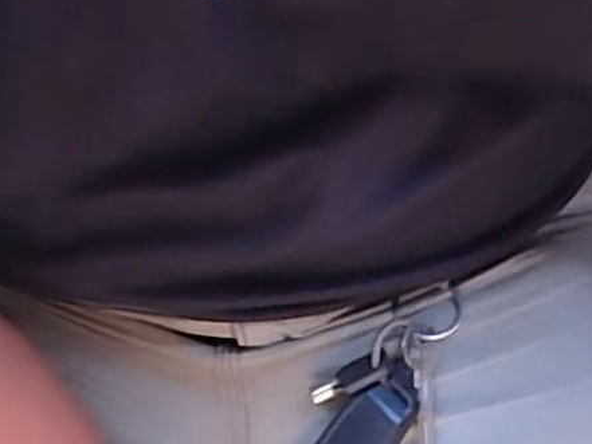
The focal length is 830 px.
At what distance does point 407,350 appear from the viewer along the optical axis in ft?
1.180

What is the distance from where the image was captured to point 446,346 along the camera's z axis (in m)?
0.367

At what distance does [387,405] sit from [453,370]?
34 millimetres

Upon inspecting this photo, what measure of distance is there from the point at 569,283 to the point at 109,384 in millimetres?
215

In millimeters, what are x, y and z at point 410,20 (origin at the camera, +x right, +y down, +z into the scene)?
(35, -62, 252)

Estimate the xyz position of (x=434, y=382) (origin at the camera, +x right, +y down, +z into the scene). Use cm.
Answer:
(6.0, 6.9, 36.2)

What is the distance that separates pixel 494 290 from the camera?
1.232 feet

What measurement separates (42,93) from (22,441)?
137mm

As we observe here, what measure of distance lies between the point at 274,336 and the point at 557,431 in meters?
0.122

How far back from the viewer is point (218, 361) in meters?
0.364

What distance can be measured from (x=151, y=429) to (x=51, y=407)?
9.4 cm

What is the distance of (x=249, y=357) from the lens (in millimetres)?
364

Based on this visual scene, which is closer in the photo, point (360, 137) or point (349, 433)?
point (360, 137)

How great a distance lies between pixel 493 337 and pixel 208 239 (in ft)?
0.440

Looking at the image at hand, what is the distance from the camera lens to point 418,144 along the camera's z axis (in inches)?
12.24

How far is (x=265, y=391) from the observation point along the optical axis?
375mm

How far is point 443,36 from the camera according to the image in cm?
26.4

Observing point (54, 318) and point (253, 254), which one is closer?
point (253, 254)

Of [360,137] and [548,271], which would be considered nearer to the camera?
[360,137]

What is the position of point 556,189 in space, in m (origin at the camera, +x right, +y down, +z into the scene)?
(0.119, -0.015, 0.382)

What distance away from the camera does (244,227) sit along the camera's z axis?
0.317m
